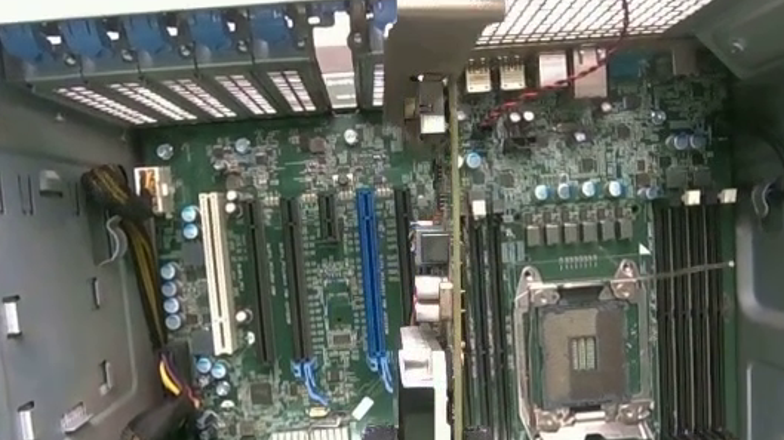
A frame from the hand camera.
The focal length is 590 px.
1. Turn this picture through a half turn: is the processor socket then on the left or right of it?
left
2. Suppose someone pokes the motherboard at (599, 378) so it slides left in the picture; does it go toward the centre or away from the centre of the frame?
toward the centre
